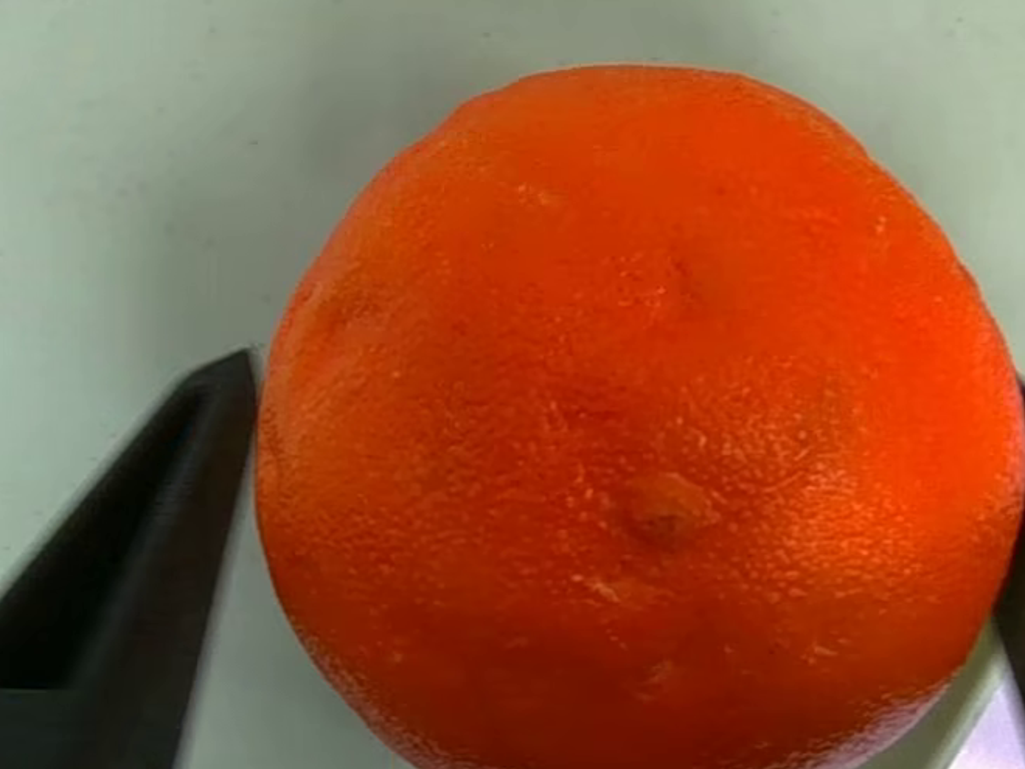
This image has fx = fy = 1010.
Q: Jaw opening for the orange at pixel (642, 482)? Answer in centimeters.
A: 6.0cm, roughly.
